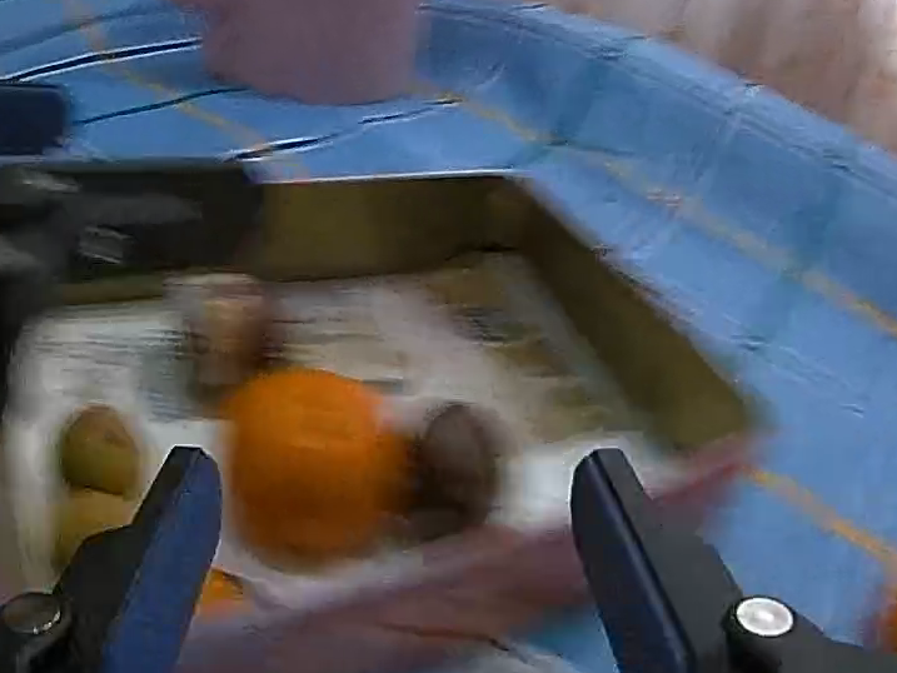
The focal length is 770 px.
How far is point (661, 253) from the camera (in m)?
0.353
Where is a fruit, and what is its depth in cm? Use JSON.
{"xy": [94, 450], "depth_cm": 17.2}
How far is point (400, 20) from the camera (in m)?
0.442
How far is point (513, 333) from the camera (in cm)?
27.8
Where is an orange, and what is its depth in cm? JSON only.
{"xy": [317, 473], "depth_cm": 17.2}
